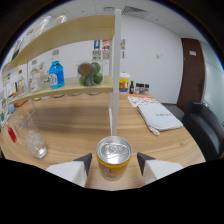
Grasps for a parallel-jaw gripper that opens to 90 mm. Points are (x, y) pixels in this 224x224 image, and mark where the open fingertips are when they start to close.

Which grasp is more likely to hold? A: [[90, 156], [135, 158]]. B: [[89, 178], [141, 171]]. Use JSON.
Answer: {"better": "A", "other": "slips"}

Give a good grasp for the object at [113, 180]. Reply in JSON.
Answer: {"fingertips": [[91, 156], [134, 159]]}

